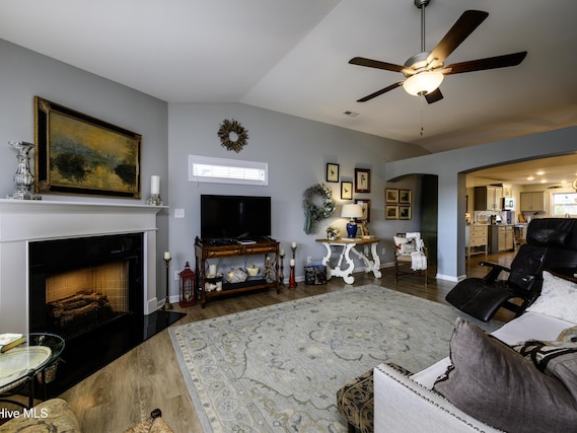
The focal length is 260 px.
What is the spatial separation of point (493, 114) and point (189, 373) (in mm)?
5522

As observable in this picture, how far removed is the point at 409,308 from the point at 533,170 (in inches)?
237

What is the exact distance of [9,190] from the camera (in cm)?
196

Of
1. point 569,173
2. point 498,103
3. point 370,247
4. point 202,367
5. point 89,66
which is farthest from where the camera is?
point 569,173

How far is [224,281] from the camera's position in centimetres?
377

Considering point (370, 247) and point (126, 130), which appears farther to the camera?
point (370, 247)

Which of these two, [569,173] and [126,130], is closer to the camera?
[126,130]

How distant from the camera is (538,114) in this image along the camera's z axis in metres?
4.28

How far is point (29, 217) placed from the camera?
1.95 meters

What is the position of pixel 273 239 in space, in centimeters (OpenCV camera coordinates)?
(-24, 36, 400)

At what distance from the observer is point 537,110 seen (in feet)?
13.5

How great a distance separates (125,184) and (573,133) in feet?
18.1

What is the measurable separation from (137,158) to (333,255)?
3547mm

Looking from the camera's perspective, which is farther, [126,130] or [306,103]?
[306,103]

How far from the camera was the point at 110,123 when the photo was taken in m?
2.69

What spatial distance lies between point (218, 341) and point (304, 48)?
295 cm

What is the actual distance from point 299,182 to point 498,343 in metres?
3.85

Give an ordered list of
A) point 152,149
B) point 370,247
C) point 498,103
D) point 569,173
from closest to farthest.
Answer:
point 152,149 → point 498,103 → point 370,247 → point 569,173

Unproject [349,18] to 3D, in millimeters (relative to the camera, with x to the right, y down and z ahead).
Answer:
(512, -1678, 2209)

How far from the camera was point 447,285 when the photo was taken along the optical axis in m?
4.35

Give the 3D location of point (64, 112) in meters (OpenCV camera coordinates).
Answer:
(-2.05, -0.95, 2.28)

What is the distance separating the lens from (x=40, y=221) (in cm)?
201

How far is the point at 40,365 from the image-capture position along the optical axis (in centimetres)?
129
